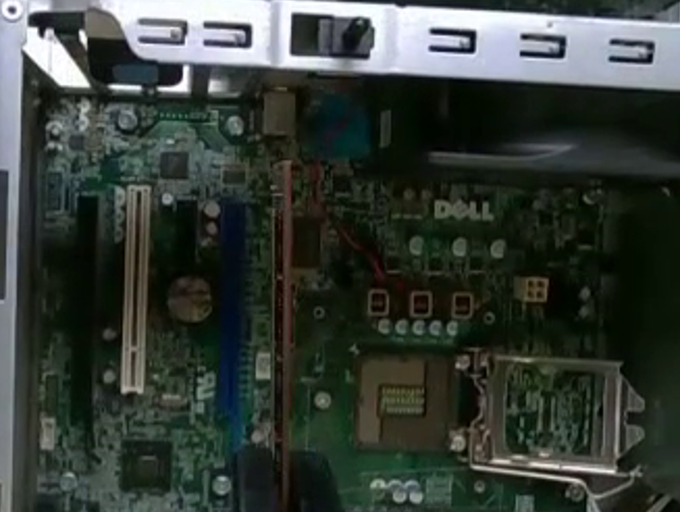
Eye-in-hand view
<question>Please tell me the depth of the point at (468, 96) as seen from the camera.</question>
<answer>8.8 inches</answer>
<question>I want to know how far the motherboard at (471, 267) is from the camera.</question>
<answer>14.5 inches</answer>
<question>From where this photo was taken, how far away is the point at (342, 319)?</question>
<answer>14.1 inches</answer>
<question>what's the real distance the point at (219, 217) to the motherboard at (471, 267)</question>
<answer>4.4 inches</answer>
<question>Let me check the distance from the point at (92, 431) to the point at (468, 96).</question>
<answer>8.5 inches</answer>
<question>I'm wondering how far the point at (217, 344) is from the point at (427, 365).</question>
<answer>3.6 inches</answer>
